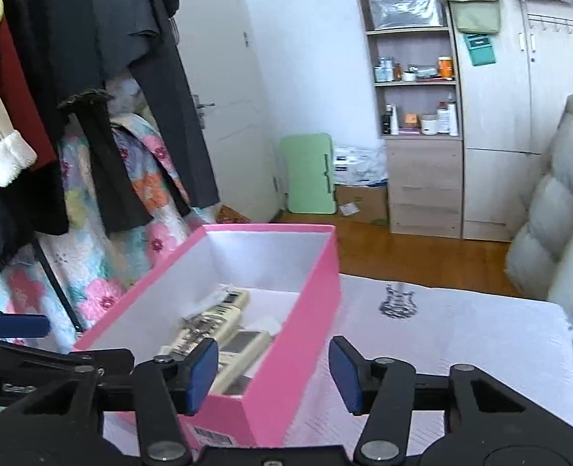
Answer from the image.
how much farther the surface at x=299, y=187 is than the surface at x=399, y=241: 0.60m.
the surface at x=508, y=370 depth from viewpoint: 0.34m.
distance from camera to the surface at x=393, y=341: 0.42m.
